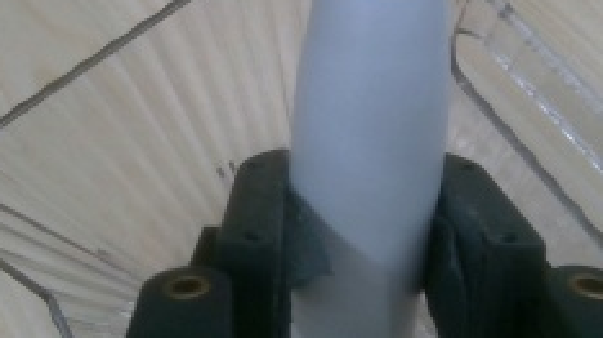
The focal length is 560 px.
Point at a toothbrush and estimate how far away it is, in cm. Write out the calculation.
Location: (369, 112)
Edge pixels: (292, 156), (441, 158)
Size in pixels = sqrt((441 - 292)^2 + (158 - 156)^2) = 149 px
True size ≈ 2.3 cm
Distance = focal length * true size / size in pixels = 560 * 2.3 / 149 = 8.6 cm
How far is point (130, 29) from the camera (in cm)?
22.5
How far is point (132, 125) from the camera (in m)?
0.209
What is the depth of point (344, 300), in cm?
9.2
